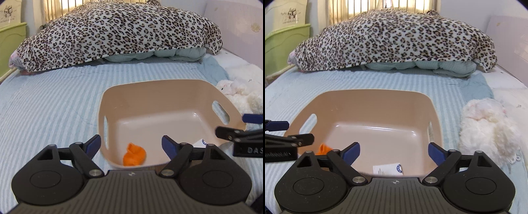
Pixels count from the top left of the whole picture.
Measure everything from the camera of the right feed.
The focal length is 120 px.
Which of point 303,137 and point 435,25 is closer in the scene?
point 303,137

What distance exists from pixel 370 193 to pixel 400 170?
20.5cm

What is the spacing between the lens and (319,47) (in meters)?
0.64

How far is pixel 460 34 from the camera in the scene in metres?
0.47

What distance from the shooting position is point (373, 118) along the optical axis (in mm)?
336

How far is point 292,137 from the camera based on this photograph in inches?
4.61

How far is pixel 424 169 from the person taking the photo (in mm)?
244

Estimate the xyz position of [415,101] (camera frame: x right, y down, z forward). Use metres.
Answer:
(0.047, -0.034, 0.289)

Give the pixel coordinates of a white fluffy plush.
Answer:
(487, 128)

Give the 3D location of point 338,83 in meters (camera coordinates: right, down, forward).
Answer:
(-0.300, -0.167, 0.572)

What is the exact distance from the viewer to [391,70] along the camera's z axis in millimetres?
696

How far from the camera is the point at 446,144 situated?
0.30 m

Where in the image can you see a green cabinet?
(284, 46)

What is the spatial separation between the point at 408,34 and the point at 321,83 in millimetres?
535

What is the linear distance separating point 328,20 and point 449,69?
168.3 centimetres

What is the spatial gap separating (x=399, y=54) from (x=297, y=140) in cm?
61.4

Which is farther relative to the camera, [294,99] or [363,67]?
[363,67]

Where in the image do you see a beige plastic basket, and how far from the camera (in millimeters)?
[380, 102], 305 millimeters

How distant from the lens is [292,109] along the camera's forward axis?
398 millimetres
